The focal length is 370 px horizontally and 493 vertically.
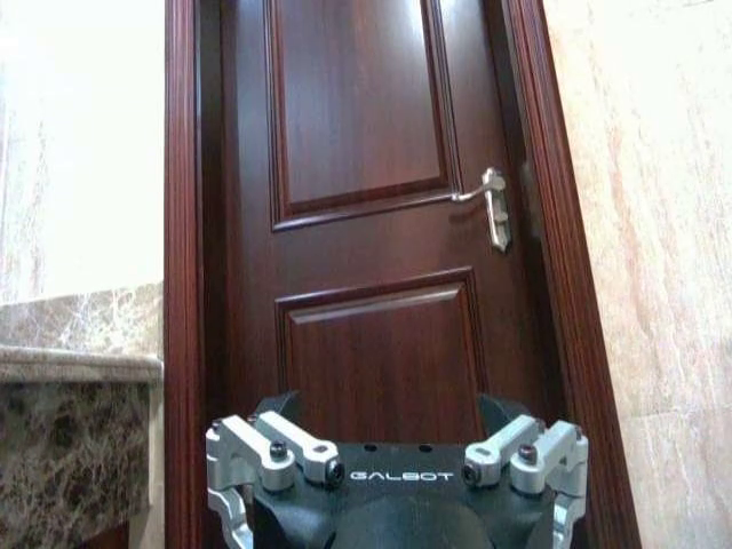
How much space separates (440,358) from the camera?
2.641ft

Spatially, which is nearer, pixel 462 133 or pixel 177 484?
pixel 177 484

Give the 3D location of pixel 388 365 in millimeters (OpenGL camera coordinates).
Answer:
(38, -143, -812)

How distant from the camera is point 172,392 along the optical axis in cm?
71.7

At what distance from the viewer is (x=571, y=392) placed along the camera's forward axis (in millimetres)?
676

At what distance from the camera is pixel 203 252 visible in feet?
2.55

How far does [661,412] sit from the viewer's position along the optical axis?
2.158ft

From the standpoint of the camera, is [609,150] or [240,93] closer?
[609,150]

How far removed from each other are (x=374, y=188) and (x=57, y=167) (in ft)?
2.37

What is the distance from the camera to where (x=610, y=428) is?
644mm

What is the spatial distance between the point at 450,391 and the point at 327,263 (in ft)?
1.13

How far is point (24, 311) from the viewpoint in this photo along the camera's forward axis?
2.536ft

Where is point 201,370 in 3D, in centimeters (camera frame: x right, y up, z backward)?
(-33.5, -13.7, -73.4)

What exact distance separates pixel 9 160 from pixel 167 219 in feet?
1.38

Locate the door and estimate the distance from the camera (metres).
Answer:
(366,229), 0.862 metres

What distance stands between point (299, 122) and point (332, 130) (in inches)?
3.41

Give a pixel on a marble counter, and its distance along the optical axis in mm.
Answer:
[69,390], 546 mm

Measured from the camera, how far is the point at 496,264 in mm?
823
